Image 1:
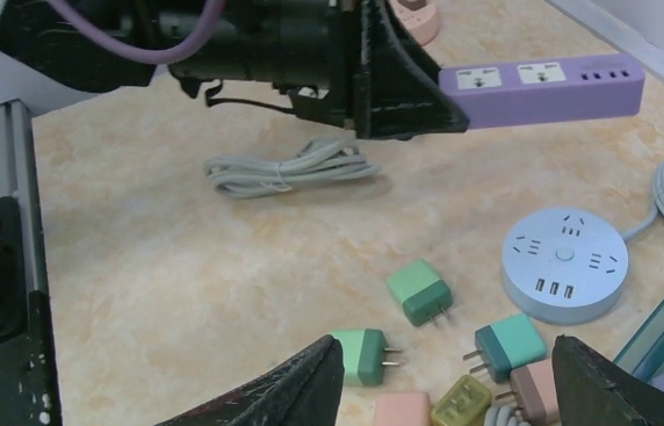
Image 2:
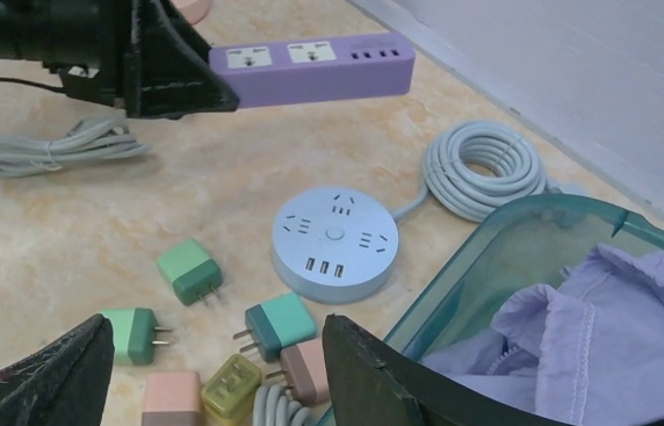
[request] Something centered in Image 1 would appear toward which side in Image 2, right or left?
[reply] Left
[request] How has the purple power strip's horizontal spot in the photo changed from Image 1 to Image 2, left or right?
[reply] Left
